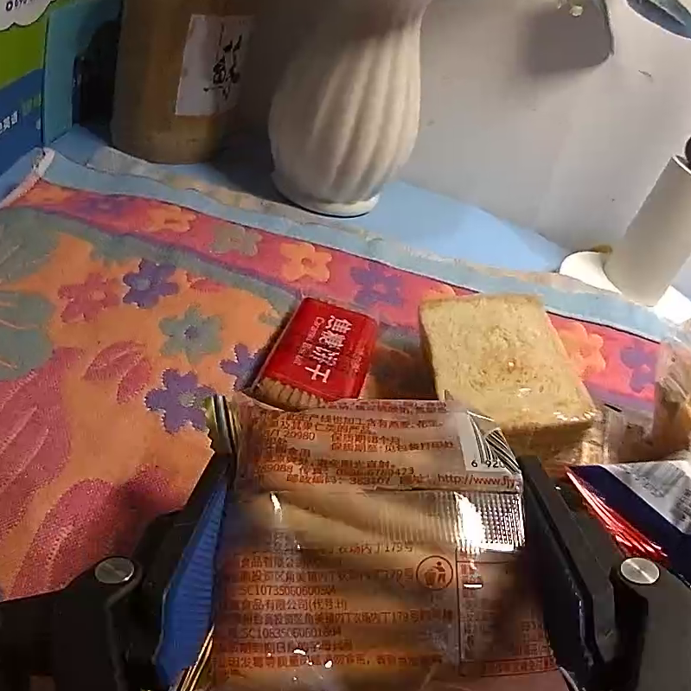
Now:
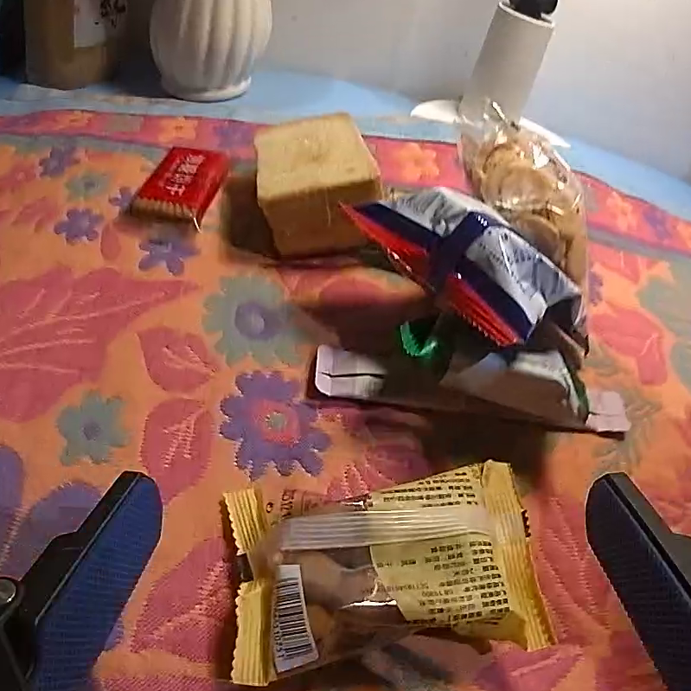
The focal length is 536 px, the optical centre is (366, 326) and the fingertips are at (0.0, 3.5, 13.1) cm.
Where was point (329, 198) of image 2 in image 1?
[535, 438]
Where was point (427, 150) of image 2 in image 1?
[594, 334]
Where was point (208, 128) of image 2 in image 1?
[345, 268]
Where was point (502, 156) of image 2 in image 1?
out of view
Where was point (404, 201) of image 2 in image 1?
[640, 475]
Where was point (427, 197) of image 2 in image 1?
[668, 475]
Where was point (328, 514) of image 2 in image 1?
out of view
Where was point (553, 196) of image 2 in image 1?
out of view
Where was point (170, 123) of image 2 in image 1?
[296, 251]
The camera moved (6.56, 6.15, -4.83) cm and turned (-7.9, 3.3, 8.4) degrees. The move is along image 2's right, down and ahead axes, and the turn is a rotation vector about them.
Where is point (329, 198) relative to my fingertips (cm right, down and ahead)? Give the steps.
Match in image 1: (535, 438)
Lens distortion: small
Without the rotation = (535, 438) rotated by (7.9, -3.3, -8.4) degrees = (508, 339)
Shift in x = 508 - 329 = 179 px
Pixels from centre = 508 - 366 = 142 px
Depth = (focal length · move right - pixels from centre · move ahead) / shift = (536 · 6.56 - 142 · (-4.83)) / 179 = (3516.16 - (-685.86)) / 179 = 4202.02 / 179 = 23.5 cm
Right of the camera = (x - centre x) · depth / focal length = (329 - 366) · 23.5 / 536 = -1.6 cm
Down from the camera = (y - centre y) · depth / focal length = (198 - 326) · 23.5 / 536 = -5.6 cm
From the fingertips = (right, down, depth) - fingertips = (-1.6, -5.6, 23.5) - (0.0, 3.5, 13.1) = (-1.6, -9.1, 10.4) cm
Between the fingers? no
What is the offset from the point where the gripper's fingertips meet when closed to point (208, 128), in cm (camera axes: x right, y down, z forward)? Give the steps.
Match in image 1: (345, 268)
Lens distortion: too large to triangulate
Depth by eye ≈ 30.6 cm
Right of the camera ≈ -9.8 cm
Down from the camera ≈ -12.3 cm
From the fingertips = (right, down, depth) - fingertips = (-9.8, -12.3, 30.6) - (0.0, 3.5, 13.1) = (-9.8, -15.8, 17.5) cm
Between the fingers? no
